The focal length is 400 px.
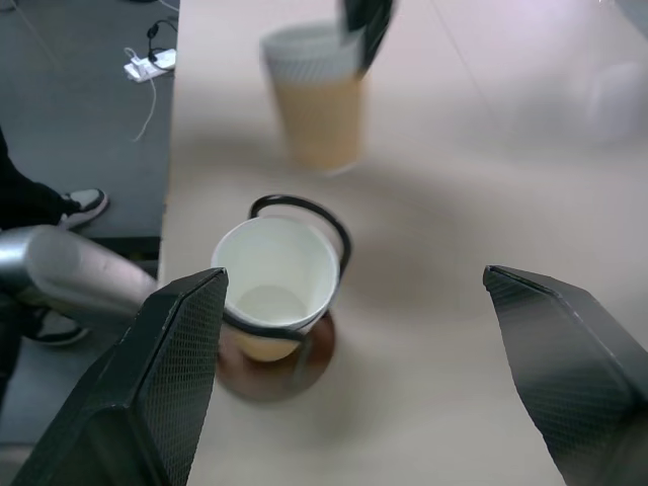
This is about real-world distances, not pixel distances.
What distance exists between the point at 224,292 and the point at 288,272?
17.5cm

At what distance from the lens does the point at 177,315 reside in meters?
0.072

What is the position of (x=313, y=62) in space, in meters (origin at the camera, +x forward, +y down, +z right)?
(0.239, -0.108, -0.004)

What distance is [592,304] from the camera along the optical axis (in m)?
0.073

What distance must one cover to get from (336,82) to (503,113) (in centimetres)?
36.1

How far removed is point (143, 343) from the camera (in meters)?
0.065

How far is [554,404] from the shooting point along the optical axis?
2.86 inches

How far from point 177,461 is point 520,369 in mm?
70

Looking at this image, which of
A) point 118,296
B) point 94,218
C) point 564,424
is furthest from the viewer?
point 94,218

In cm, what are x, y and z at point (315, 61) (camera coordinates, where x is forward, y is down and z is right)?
(23.9, -10.9, -0.2)

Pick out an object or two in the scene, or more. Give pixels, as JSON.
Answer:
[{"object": "holder", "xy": [322, 212]}, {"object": "white power strip", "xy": [150, 64]}, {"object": "lifted cup", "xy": [315, 100]}]

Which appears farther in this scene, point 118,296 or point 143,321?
point 118,296

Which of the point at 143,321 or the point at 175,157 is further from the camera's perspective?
the point at 175,157

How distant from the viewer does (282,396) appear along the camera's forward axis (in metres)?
0.296

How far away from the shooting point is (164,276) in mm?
342

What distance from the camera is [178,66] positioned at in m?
0.497

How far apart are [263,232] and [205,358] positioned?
0.172m

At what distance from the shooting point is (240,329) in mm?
211
